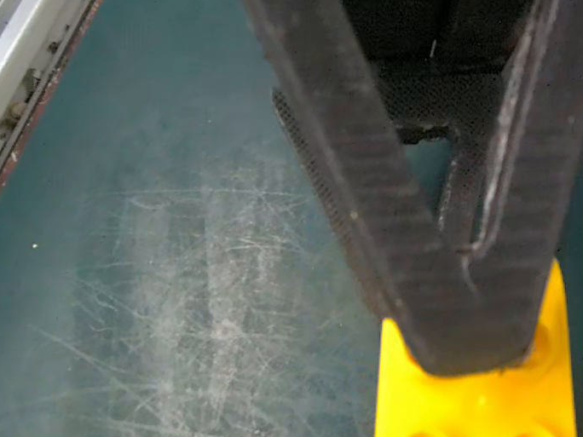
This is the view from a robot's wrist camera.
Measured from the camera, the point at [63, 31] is 30.2 cm away.
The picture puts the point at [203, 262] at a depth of 23.1 cm.
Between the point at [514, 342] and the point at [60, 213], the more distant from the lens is the point at [60, 213].
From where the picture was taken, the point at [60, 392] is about 22.3 cm away.
